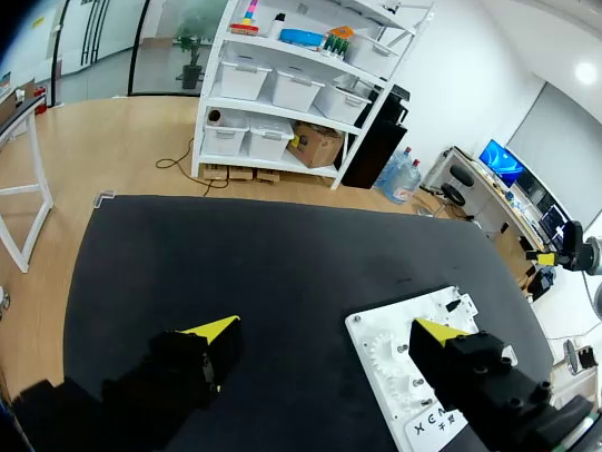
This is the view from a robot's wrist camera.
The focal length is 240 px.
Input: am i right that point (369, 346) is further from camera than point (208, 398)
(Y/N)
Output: Y
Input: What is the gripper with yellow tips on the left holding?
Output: Nothing
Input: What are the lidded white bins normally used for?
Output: Storing things
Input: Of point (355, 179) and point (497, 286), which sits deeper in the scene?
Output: point (355, 179)
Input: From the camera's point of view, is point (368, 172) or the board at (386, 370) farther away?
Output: point (368, 172)
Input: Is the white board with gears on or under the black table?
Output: On
